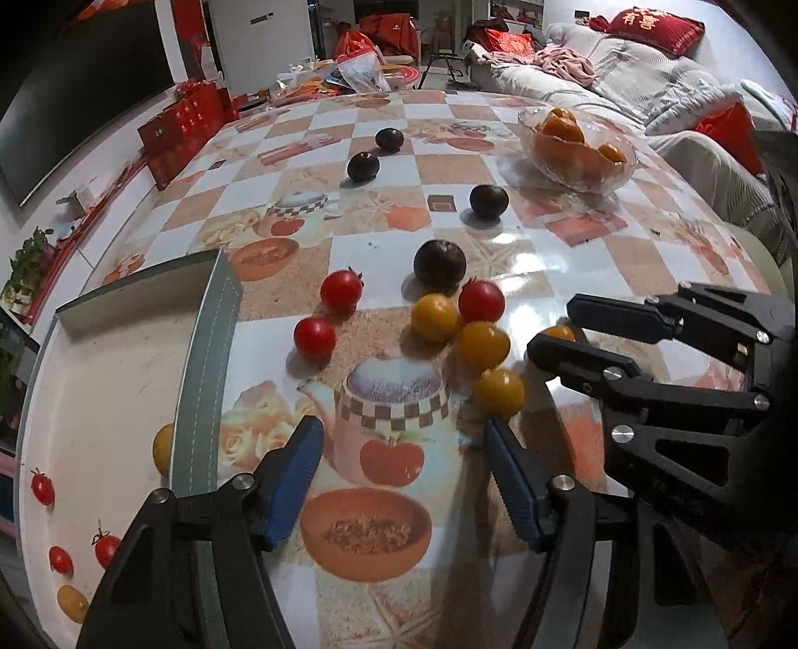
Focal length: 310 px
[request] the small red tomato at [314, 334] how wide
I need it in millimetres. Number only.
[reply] 19
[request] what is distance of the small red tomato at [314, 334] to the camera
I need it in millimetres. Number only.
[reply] 134
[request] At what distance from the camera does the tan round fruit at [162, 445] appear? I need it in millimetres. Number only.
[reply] 94
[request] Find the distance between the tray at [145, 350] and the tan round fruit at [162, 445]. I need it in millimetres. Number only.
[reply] 94
